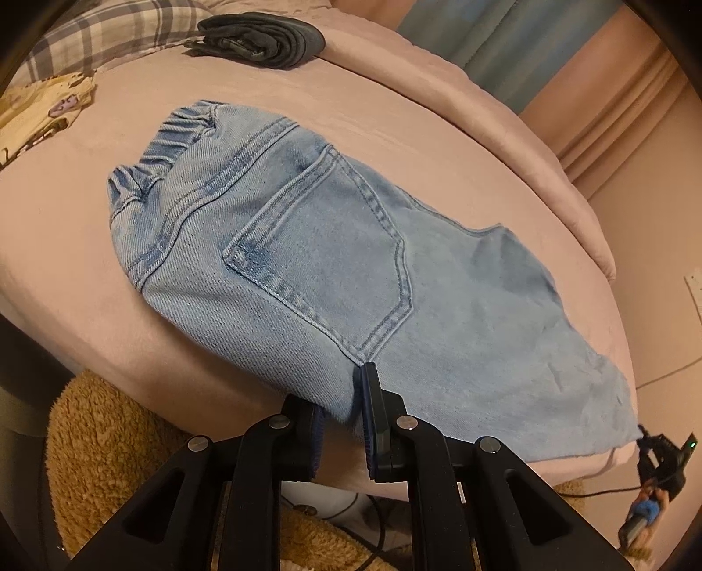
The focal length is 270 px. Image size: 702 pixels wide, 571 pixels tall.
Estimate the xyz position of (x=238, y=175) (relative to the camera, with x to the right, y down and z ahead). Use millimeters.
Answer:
(-59, -66, 125)

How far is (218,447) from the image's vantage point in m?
0.07

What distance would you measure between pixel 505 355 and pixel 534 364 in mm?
54

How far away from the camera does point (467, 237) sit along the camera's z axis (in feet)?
0.79

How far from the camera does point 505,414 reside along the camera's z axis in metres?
0.18

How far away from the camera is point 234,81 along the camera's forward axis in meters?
0.25

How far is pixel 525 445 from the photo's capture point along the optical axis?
17.9 centimetres

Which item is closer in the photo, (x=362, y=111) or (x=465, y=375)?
(x=465, y=375)

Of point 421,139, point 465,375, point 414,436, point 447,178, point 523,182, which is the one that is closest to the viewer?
point 414,436

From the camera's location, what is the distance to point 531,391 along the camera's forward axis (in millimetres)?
201

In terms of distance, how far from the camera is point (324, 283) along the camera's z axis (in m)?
0.15

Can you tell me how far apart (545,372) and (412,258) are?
193mm

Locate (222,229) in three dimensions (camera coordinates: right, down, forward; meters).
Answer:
(-0.060, -0.033, 0.114)

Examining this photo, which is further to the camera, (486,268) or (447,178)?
(447,178)

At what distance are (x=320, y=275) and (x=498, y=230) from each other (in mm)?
218

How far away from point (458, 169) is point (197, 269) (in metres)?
0.40

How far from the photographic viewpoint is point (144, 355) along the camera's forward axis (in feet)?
0.34
